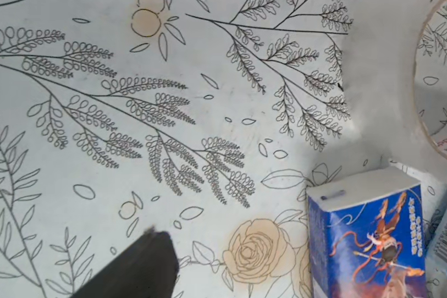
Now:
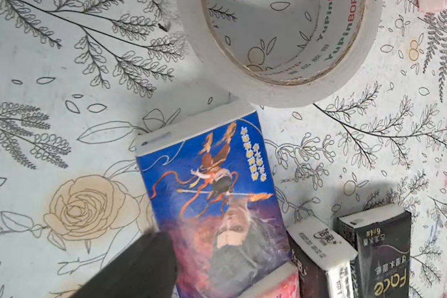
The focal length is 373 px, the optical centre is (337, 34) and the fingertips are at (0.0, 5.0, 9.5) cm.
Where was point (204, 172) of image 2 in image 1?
[377, 238]
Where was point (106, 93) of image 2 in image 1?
[290, 141]
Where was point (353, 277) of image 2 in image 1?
out of view
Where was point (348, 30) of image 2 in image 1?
out of view
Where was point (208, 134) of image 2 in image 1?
[385, 200]
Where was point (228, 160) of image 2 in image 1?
[397, 230]
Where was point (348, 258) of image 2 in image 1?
out of view
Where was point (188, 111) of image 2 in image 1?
[347, 170]
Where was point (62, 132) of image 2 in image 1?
[251, 172]
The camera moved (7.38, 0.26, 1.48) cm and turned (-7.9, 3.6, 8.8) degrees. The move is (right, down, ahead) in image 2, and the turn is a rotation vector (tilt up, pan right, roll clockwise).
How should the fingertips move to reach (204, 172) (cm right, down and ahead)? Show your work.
Same point in image 1: (377, 238)
Lens distortion: small
With the camera's turn undone = (377, 238) rotated by (7.9, -3.6, -8.8) degrees = (377, 169)
Disparity in x = 377 − 204 = 173 px
Pixels from centre = 377 − 337 = 40 px
Depth = (focal length × move right − pixels from centre × move ahead) / disparity = (373 × 7.38 − 40 × 1.48) / 173 = (2752.74 − 59.2) / 173 = 2693.54 / 173 = 15.6 cm
Right of the camera ≈ -5.5 cm
Down from the camera ≈ 5.4 cm
Offset = (right, down, depth) − fingertips = (-5.5, 5.4, 15.6) − (0.0, 5.0, 9.5) = (-5.5, 0.4, 6.1) cm
Between the fingers? no
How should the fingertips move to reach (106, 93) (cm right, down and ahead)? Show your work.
Same point in image 1: (290, 141)
Lens distortion: small
With the camera's turn undone = (290, 141) rotated by (7.9, -3.6, -8.8) degrees = (281, 95)
Disparity in x = 281 − 106 = 175 px
Pixels from centre = 281 − 337 = -56 px
Depth = (focal length × move right − pixels from centre × move ahead) / disparity = (373 × 7.38 − (-56) × 1.48) / 175 = (2752.74 − (-82.88)) / 175 = 2835.62 / 175 = 16.2 cm
Right of the camera ≈ -10.1 cm
Down from the camera ≈ 2.4 cm
Offset = (right, down, depth) − fingertips = (-10.1, 2.4, 16.2) − (0.0, 5.0, 9.5) = (-10.1, -2.6, 6.7) cm
Between the fingers? no
